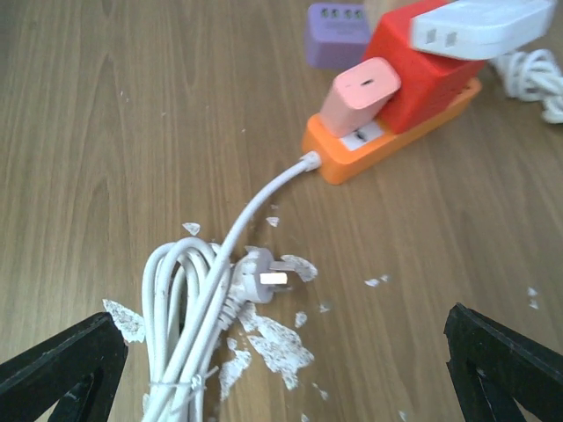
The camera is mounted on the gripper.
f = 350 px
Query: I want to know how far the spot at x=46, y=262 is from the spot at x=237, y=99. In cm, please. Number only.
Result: 18.9
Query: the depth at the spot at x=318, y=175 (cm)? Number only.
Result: 27.5
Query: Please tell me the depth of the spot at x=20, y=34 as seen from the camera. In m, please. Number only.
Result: 0.298
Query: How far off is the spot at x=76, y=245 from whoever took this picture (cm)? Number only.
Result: 23.3
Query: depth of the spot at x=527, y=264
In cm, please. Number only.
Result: 26.4
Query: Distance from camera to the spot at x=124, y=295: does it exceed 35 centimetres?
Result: No
